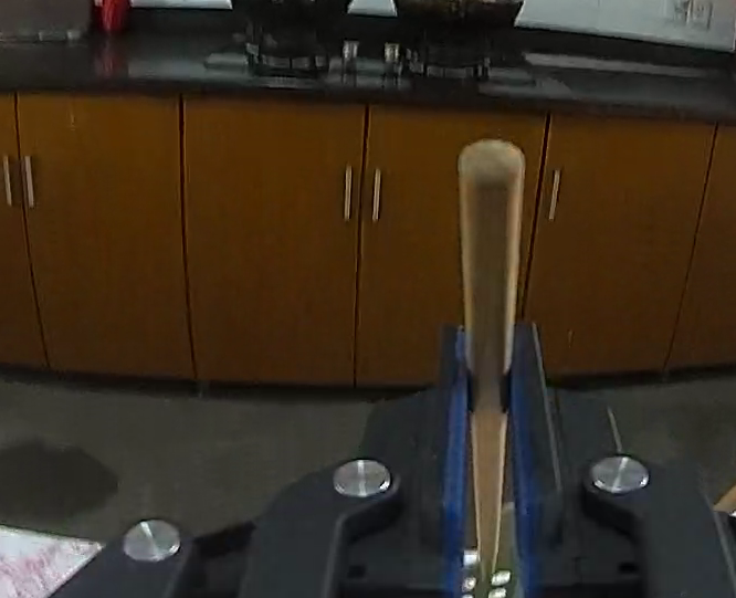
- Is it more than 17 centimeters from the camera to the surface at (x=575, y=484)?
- No
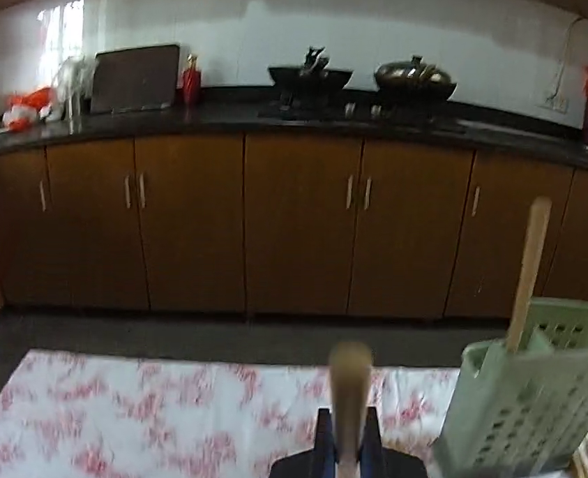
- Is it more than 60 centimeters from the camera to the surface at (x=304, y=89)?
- Yes
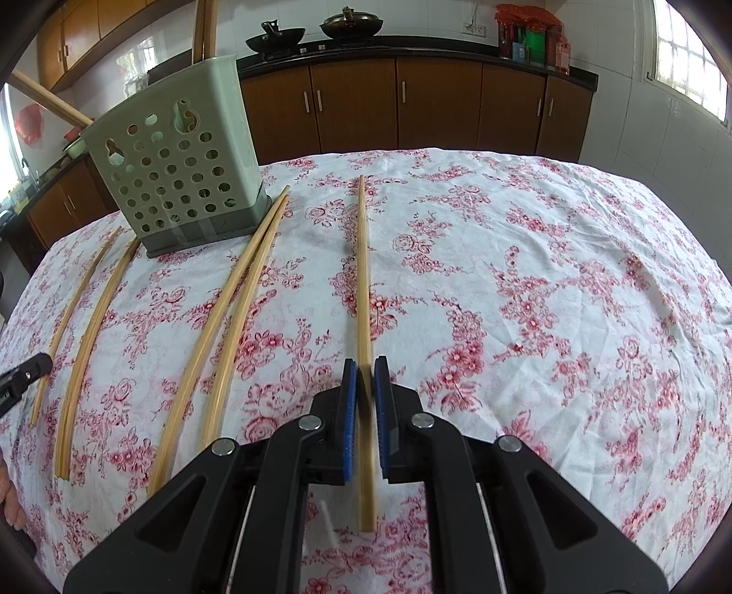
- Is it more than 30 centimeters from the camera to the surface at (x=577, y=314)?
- No
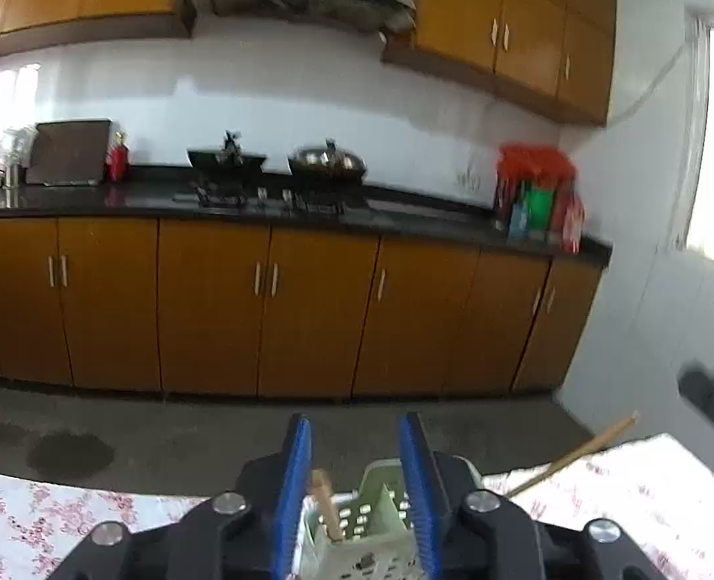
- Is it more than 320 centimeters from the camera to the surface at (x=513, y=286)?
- No
